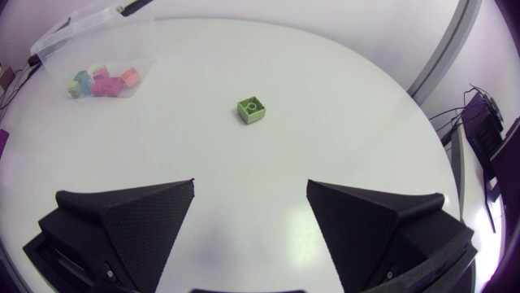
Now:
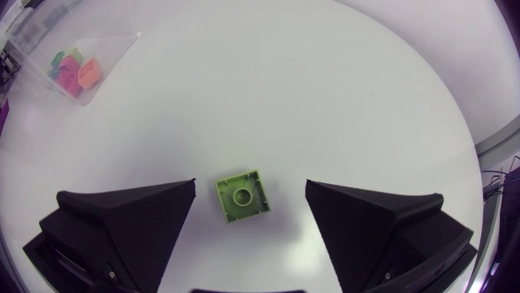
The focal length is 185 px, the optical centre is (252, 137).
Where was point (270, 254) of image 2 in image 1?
[273, 138]
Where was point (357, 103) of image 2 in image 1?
[295, 75]
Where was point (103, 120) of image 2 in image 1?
[152, 101]
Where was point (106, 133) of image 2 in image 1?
[158, 106]
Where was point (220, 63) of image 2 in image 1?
[220, 67]
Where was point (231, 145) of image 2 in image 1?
[238, 97]
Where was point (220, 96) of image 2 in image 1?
[225, 80]
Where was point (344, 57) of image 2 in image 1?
[285, 56]
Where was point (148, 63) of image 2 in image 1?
[174, 71]
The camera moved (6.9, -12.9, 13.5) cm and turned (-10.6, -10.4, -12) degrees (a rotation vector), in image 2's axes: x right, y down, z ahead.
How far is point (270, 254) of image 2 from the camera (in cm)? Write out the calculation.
In image 1: (273, 138)
Lens distortion: too large to triangulate
Estimated depth ≈ 12.5 cm
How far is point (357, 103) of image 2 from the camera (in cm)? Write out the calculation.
In image 1: (295, 75)
Lens distortion: too large to triangulate
Estimated depth ≈ 18.2 cm
